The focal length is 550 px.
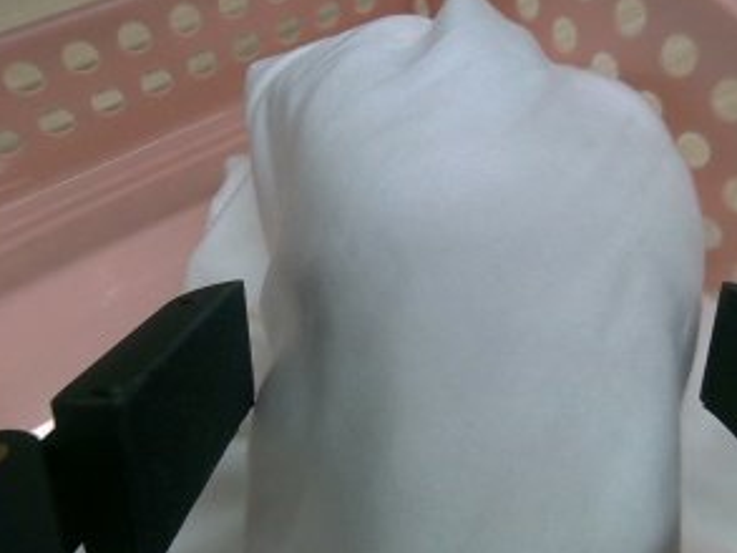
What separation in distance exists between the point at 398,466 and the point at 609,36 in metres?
0.11

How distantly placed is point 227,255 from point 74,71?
80 mm

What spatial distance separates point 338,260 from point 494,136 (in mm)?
34

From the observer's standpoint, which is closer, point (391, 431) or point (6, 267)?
point (391, 431)

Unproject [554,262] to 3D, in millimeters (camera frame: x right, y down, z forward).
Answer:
(28, -2, 79)

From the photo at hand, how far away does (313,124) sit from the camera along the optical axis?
0.327ft

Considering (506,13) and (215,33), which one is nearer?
(506,13)

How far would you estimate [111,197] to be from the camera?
18.1cm

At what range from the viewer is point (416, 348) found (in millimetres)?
73

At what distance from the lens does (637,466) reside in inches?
2.69

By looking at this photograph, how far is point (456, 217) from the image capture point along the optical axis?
82 mm

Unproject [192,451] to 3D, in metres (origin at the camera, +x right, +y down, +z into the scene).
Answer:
(-0.024, 0.024, 0.078)

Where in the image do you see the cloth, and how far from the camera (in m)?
[469, 209], 0.082 m

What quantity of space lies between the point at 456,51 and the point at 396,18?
25 millimetres

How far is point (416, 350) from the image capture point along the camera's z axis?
0.238 feet

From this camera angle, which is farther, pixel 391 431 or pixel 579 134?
pixel 579 134

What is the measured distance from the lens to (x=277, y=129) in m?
0.11

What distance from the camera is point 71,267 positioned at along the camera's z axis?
0.17m
